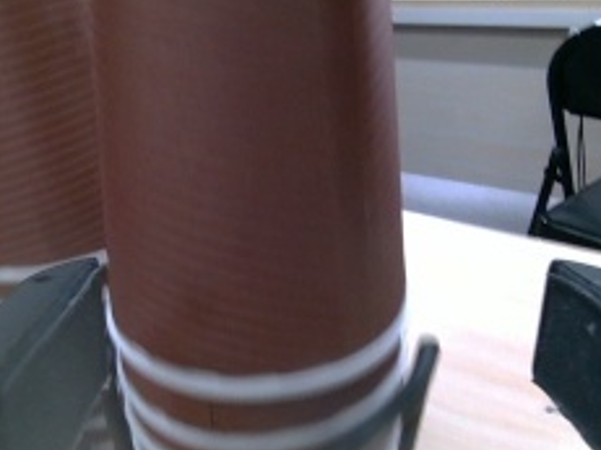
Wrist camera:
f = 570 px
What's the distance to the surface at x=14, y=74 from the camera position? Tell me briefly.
6.9 in from the camera.
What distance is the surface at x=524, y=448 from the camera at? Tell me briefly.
Close to 11.6 in.
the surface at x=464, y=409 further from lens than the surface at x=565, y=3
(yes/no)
No
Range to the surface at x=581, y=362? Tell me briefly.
Estimated at 3.5 in.
